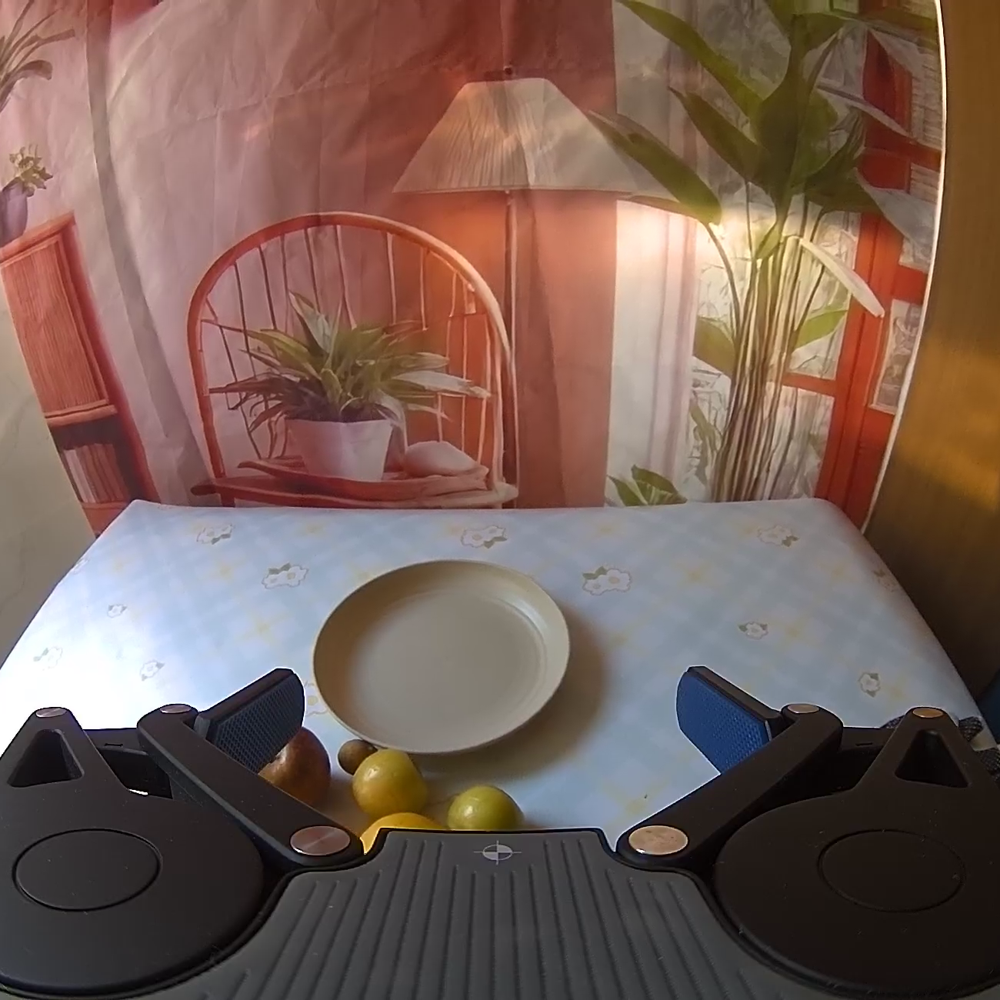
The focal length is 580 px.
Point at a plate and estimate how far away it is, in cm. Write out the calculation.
Position in the image: (438, 658)
Edge pixels: (312, 657), (568, 657)
Span in pixels = 568 - 312 = 256 px
Physical span ≈ 19.3 cm
Depth = focal length * physical span / span in pixels = 580 * 19.3 / 256 = 43.7 cm
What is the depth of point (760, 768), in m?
0.070
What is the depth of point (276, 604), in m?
0.509
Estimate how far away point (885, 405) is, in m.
0.583
